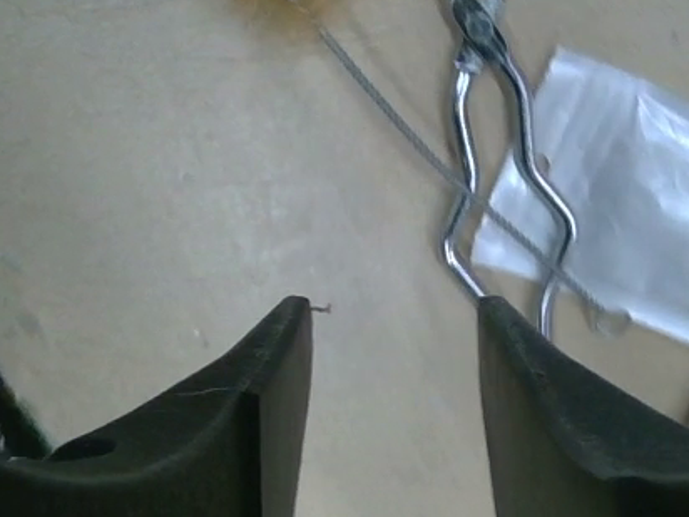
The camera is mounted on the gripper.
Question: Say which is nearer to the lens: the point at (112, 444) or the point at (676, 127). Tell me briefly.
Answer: That's the point at (112, 444).

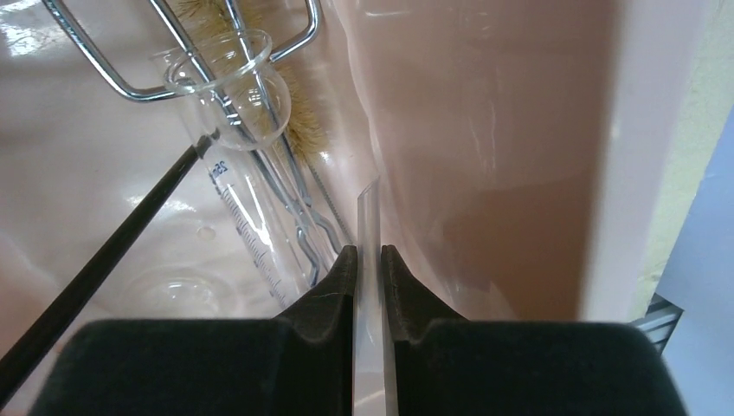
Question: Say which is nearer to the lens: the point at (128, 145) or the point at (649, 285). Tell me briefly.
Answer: That's the point at (128, 145).

